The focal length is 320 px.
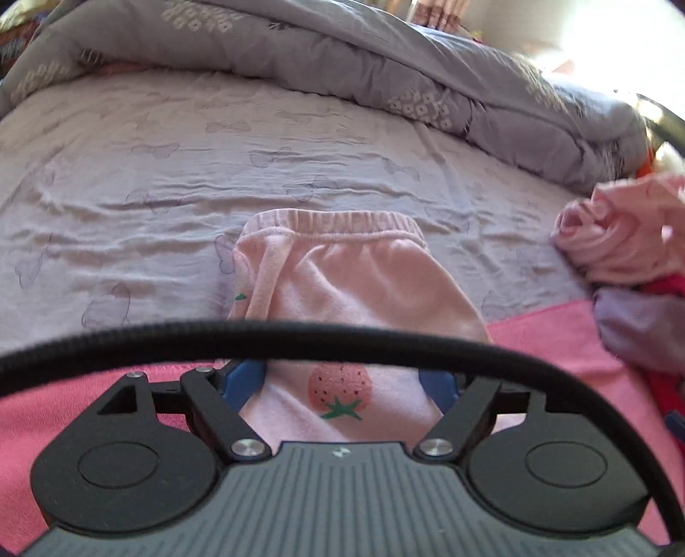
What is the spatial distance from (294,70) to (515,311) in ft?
1.60

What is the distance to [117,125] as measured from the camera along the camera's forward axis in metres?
0.27

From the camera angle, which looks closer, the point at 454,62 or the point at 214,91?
the point at 214,91

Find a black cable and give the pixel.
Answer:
(343, 339)

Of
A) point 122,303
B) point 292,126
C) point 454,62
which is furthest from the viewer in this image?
point 454,62

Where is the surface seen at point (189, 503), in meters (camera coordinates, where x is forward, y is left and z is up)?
(0.042, 0.028, -0.040)

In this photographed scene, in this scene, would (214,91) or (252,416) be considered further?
(214,91)

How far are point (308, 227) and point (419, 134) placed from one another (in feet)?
1.32

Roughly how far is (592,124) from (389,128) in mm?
636

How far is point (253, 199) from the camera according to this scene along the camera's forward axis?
0.801 ft

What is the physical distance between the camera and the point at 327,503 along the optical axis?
46 mm

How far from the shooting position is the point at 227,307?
0.17 m

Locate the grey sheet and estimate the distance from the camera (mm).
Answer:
(129, 172), 224 mm

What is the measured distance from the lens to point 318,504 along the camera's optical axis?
46 mm

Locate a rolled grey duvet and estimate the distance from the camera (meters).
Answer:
(385, 64), 0.474 meters

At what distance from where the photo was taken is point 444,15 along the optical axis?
4.310ft

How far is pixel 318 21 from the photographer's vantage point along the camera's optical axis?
0.41 meters

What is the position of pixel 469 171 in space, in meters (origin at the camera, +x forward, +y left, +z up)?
(0.454, -0.194, 0.166)

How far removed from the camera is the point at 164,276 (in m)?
0.17

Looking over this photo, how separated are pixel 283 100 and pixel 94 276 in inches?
15.56
